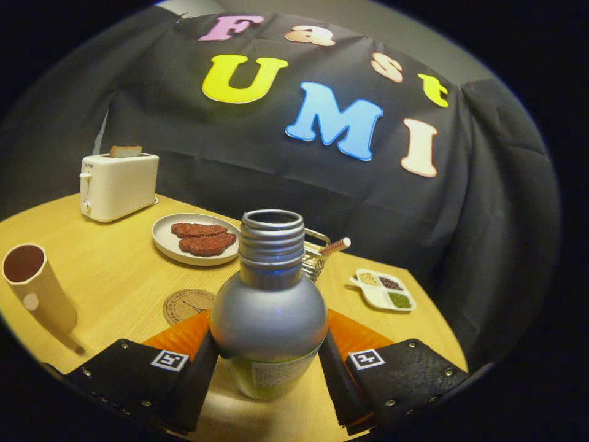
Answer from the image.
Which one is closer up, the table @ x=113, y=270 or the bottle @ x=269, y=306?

The bottle is closest.

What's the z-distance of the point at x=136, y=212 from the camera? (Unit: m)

Roughly 0.401 m from the viewpoint.

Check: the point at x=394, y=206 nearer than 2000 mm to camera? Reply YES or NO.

YES.

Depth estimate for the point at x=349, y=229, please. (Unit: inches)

The depth is 28.2 in.

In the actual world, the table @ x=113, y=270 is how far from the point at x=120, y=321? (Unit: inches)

4.4 in or so.

